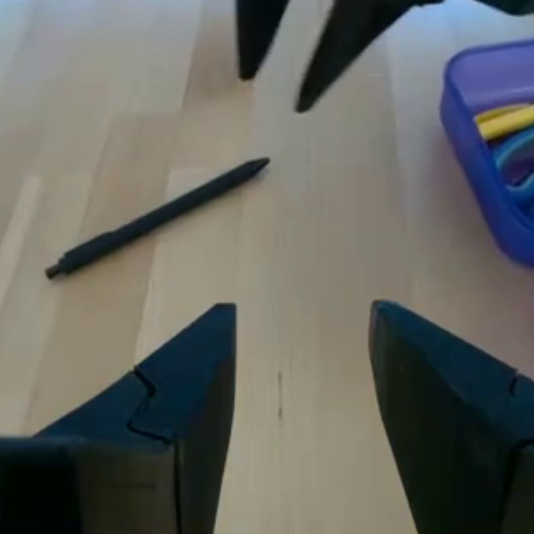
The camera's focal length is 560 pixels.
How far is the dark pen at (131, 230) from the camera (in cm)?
33.5
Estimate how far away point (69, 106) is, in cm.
40.1
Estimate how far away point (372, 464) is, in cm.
24.6
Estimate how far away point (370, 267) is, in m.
0.303
